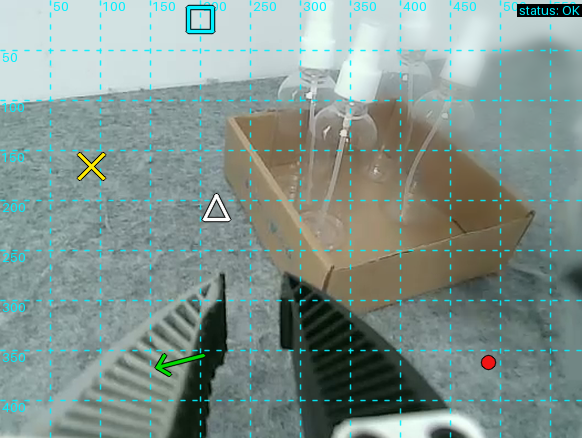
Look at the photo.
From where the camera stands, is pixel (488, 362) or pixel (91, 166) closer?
pixel (488, 362)
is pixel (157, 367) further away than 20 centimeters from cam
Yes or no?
no
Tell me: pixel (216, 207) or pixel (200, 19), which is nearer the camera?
pixel (216, 207)
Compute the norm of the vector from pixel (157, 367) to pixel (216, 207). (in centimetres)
approximately 27.6 centimeters
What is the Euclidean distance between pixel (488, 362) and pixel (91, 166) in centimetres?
approximately 30.6 centimeters
